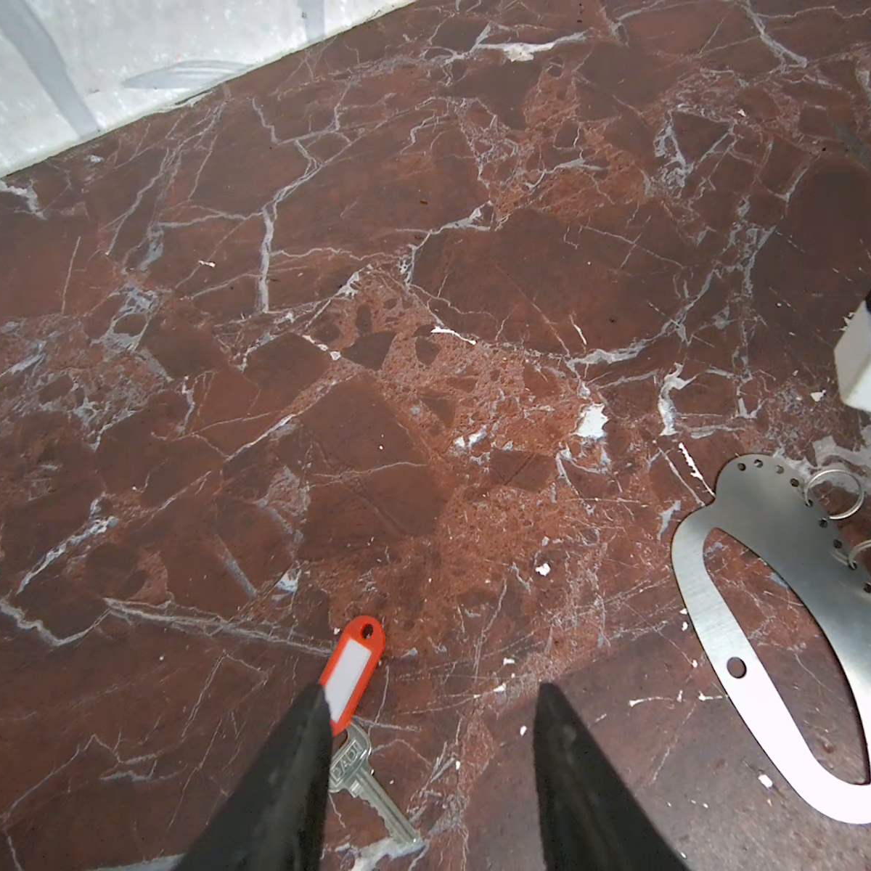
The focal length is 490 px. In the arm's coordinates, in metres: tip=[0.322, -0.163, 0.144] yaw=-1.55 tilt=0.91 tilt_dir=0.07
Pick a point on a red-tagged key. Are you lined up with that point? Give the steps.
Red-tagged key: pixel (353, 672)
Where the gripper would land if lowered vertically: (444, 697)
Error right in the image: about -0.041 m
Error up in the image: about 0.010 m
Image right, in the arm's axes = (cos(yaw), sin(yaw)) = (cos(-1.55), sin(-1.55)) = (0.021, -1.000)
Image up, in the arm's axes = (-sin(yaw), cos(yaw)) = (1.000, 0.021)
Move = error right * image right + error up * image up = -0.041 * (0.021, -1.000) + 0.010 * (1.000, 0.021) = (0.009, 0.041) m
Target = tip + move = (0.322, -0.163) + (0.009, 0.041) = (0.331, -0.122) m
Length of the move = sqrt(0.009^2 + 0.041^2) = 0.042 m
Lined up (within 0.02 m)? 0.042 >= 0.02, so no
